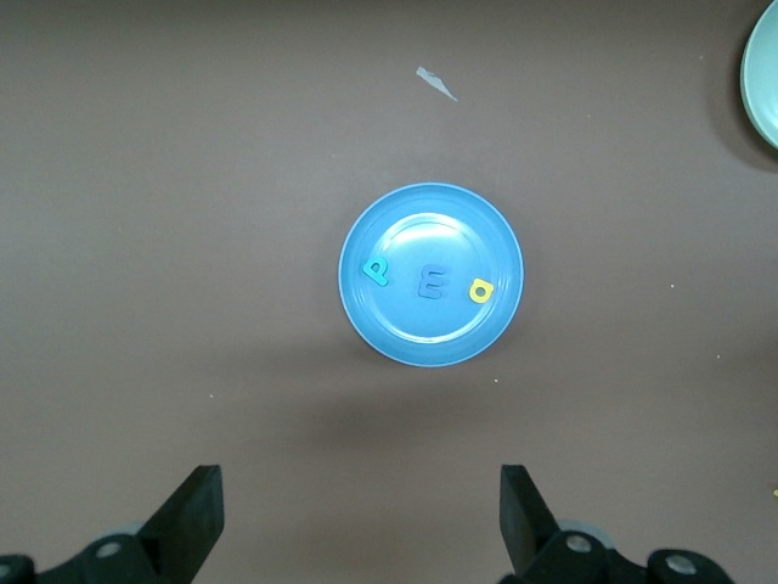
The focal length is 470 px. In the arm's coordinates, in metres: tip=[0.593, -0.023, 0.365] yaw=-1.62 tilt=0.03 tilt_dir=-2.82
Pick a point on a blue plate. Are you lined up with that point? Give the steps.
Blue plate: pixel (430, 274)
Spot straight below the gripper: (380, 316)
Gap right in the picture ≈ 0.057 m
Gap up in the picture ≈ 0.045 m
Picture right, in the arm's axes = (cos(yaw), sin(yaw)) = (cos(-1.62), sin(-1.62)) = (-0.049, -0.999)
Picture up, in the arm's axes = (-sin(yaw), cos(yaw)) = (0.999, -0.049)
Move = gap right × picture right + gap up × picture up = 0.057 × (-0.049, -0.999) + 0.045 × (0.999, -0.049) = (0.042, -0.059) m
Goal = tip + move = (0.593, -0.023) + (0.042, -0.059) = (0.635, -0.082) m
Length of the move = √(0.042² + (-0.059)²) = 0.072 m
Lined up (within 0.02 m)? 0.072 ≥ 0.02, so no
